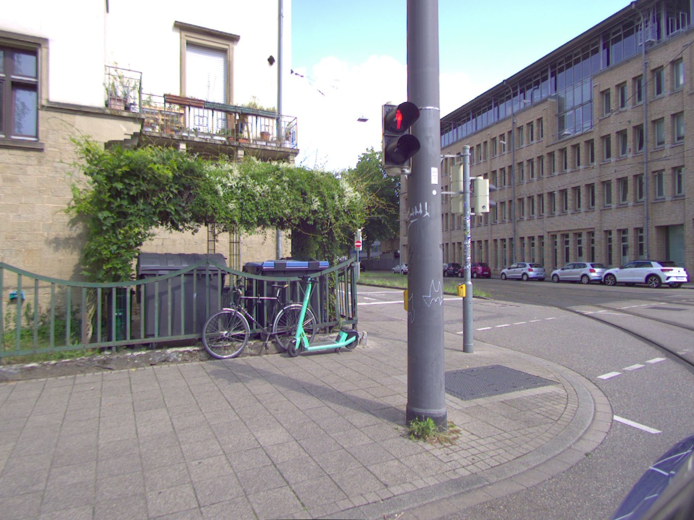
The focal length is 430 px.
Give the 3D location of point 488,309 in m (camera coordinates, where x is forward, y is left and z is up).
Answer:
(13.77, -4.37, -1.48)

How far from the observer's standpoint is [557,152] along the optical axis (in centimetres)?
3698

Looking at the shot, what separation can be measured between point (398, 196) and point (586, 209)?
1506 inches

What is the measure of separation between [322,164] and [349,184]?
0.74 m

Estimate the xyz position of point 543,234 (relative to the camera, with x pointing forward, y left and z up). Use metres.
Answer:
(39.18, -17.21, 2.16)

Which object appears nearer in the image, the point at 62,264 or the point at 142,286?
the point at 142,286

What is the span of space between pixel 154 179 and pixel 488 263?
144 feet

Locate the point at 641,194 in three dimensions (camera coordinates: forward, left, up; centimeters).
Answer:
(3094, -2011, 432)

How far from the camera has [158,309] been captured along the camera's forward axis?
601 cm

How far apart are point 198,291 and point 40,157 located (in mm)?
4997

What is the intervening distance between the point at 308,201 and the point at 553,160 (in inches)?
1438

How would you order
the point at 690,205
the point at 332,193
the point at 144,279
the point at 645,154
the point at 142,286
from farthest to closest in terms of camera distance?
1. the point at 645,154
2. the point at 690,205
3. the point at 332,193
4. the point at 142,286
5. the point at 144,279

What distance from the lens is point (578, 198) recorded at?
117 ft

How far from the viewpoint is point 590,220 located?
34.2 metres

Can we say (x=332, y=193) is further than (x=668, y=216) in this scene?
No

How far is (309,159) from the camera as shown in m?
7.59

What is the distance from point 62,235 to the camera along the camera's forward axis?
8.37 meters

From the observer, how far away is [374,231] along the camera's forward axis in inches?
2659

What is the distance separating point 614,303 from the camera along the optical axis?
15104 millimetres

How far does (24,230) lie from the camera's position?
8049 mm

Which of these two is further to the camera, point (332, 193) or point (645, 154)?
point (645, 154)

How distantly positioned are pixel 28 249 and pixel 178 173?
4252 mm

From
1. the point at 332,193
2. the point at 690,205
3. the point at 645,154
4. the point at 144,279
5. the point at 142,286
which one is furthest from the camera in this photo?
the point at 645,154
